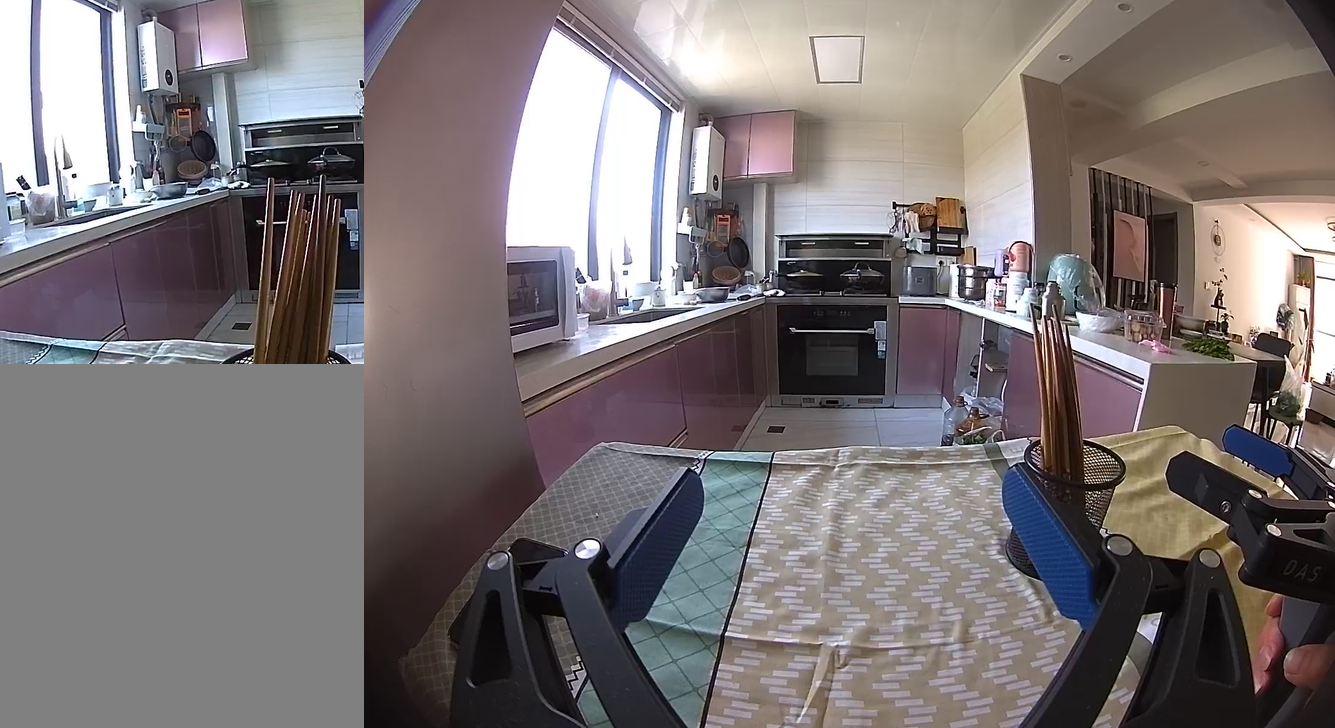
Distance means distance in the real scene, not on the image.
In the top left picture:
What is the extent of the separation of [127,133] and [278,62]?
1.29 metres

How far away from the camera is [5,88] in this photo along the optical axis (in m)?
1.82

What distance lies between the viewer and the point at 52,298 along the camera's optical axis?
1.04m

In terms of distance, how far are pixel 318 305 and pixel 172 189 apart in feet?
6.82

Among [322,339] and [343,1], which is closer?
[322,339]

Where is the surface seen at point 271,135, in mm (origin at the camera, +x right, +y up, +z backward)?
(665, 366, -2928)

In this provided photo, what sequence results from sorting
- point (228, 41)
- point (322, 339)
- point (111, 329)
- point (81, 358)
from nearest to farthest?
point (322, 339), point (81, 358), point (111, 329), point (228, 41)

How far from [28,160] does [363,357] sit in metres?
1.90

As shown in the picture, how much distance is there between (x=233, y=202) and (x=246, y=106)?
0.92 m

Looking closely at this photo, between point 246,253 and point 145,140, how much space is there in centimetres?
103.5

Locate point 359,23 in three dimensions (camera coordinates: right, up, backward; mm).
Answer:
(1286, 1299, -2673)

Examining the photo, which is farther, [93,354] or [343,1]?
[343,1]

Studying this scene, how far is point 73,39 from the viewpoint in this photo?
2.37 m

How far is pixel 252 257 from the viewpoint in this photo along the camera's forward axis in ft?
8.32

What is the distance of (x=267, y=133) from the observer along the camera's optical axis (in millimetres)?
2945

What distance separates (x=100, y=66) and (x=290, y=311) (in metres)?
2.65

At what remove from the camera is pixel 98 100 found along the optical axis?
2620 mm

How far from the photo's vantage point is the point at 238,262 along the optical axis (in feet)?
8.42

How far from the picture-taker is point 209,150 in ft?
10.29

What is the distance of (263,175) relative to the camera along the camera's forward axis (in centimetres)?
267.7

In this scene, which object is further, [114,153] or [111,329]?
[114,153]

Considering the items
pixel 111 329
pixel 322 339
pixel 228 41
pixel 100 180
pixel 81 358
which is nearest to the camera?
pixel 322 339

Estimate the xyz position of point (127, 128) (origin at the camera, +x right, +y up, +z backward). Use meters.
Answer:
(-0.371, 0.368, -2.655)
